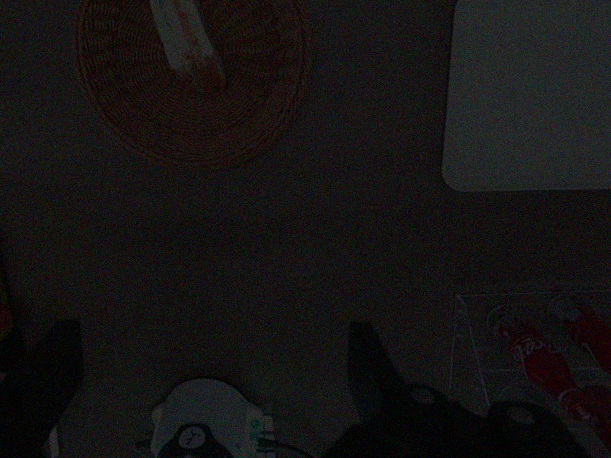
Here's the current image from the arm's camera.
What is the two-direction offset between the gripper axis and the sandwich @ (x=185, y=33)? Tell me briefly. Approximately 6.0 cm left and 15.9 cm up.
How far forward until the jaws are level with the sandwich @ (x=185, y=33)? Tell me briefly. It's 36.8 cm.
